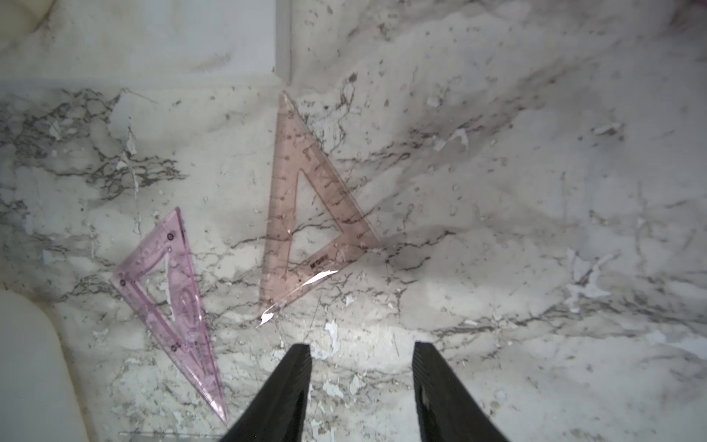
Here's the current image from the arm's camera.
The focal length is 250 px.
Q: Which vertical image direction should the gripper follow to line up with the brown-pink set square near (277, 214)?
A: up
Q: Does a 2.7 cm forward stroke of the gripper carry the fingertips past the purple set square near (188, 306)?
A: no
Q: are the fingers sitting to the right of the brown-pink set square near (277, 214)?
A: yes
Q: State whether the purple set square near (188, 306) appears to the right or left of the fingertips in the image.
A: left
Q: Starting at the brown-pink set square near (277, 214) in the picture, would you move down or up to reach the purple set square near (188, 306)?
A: down
